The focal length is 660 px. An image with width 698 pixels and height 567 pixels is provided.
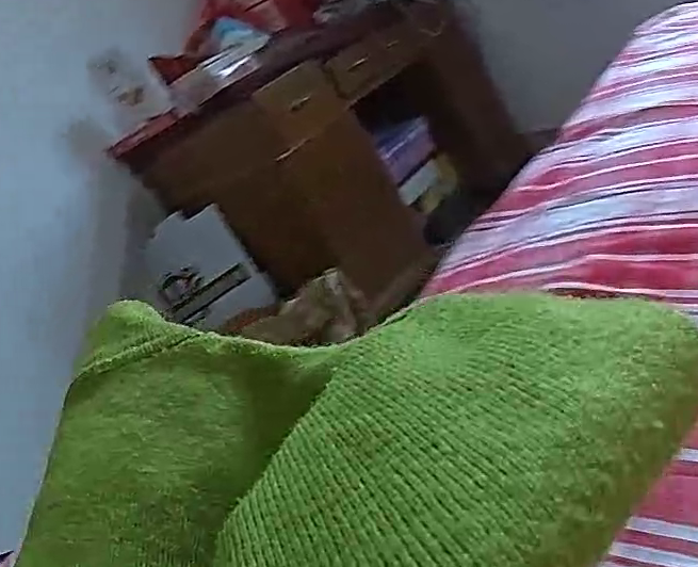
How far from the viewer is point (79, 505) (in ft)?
0.571

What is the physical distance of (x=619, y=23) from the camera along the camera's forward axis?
1938 mm

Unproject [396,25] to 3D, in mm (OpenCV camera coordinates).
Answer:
(158, -826, 1957)

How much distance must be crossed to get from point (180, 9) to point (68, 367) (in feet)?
4.135

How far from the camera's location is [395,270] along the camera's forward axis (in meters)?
1.813

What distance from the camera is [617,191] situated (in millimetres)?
500

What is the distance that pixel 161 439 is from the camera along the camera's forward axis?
0.629 ft

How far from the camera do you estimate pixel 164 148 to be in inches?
68.75

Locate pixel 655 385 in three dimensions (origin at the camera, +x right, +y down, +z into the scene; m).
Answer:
(0.050, 0.014, 0.097)

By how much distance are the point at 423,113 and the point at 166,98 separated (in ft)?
2.732

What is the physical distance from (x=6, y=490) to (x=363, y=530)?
1.756 metres

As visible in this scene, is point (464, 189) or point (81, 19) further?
point (464, 189)

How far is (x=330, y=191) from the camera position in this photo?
166.9 cm

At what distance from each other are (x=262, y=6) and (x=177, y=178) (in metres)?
0.699

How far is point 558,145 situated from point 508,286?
302 mm

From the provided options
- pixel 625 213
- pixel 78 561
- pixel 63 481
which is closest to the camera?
pixel 78 561

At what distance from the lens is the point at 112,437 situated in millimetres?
194

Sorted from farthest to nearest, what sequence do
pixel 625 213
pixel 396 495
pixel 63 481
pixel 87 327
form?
pixel 87 327
pixel 625 213
pixel 63 481
pixel 396 495

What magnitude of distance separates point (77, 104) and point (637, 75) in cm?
154.5

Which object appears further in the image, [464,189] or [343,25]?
[464,189]

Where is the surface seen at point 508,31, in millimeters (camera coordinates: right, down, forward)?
(564, -925, 2181)

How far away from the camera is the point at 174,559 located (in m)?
0.163

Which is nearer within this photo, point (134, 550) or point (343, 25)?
point (134, 550)
